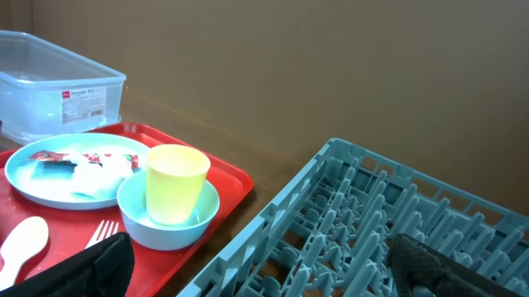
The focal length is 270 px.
Operator: am i left of the tray seen at (72,225)
Robot: No
Operator: Which direction, left or right, aligns the end effector with the red wrapper?
Robot: left
Operator: Fingertips to the plate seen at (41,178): how far? (Unit: cm) Digits only.
Robot: 38.8
Operator: Estimate the distance from the fingertips to the yellow cup. (Unit: cm) Digits only.
Robot: 26.8
